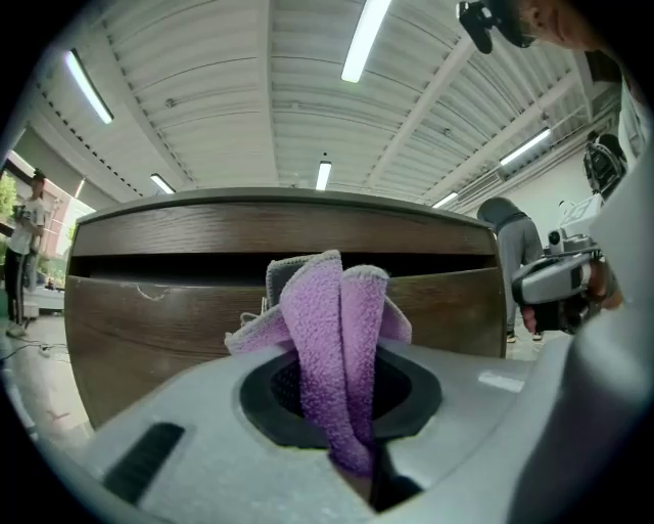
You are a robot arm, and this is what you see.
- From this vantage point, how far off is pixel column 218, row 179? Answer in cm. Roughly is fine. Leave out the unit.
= 256
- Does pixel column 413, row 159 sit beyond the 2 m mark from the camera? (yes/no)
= yes
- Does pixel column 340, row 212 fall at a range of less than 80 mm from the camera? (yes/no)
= no
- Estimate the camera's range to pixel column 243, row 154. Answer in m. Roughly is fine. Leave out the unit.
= 2.12
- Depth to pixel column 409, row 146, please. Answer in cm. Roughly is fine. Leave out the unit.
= 215
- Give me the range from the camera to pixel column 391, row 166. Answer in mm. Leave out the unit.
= 2654
